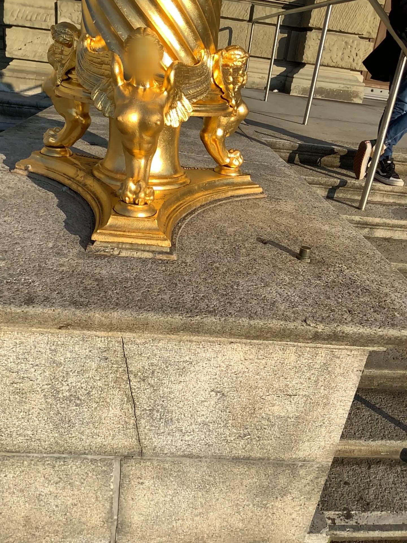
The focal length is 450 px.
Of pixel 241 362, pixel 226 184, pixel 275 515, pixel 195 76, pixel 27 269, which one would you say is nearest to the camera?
pixel 27 269

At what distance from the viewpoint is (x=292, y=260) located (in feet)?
3.90

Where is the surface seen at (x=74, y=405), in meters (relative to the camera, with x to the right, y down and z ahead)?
(-0.33, 0.35, 1.14)

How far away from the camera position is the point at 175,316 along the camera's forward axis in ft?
2.98

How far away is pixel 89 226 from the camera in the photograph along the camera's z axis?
123 cm

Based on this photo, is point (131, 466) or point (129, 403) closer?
point (129, 403)

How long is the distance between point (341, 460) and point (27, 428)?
4.38ft

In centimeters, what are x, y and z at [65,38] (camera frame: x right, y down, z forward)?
(-43, -71, 141)

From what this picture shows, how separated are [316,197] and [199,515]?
1262 millimetres

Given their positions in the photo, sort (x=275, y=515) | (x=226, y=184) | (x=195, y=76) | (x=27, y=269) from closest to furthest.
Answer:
(x=27, y=269), (x=195, y=76), (x=275, y=515), (x=226, y=184)

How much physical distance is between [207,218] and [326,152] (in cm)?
211

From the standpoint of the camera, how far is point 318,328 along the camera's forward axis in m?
0.94

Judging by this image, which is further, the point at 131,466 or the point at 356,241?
the point at 356,241

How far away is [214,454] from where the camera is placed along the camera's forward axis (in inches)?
49.4

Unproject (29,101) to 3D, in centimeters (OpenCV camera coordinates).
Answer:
(-93, -88, 243)

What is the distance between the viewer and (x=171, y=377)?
1.13 meters

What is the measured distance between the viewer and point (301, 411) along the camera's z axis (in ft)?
3.96

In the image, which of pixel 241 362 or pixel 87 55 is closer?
pixel 241 362

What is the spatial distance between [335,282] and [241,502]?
0.75 meters

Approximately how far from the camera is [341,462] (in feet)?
6.21

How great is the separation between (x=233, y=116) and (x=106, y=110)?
427mm

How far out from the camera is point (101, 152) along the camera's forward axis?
165 cm

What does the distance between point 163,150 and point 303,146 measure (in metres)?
2.07
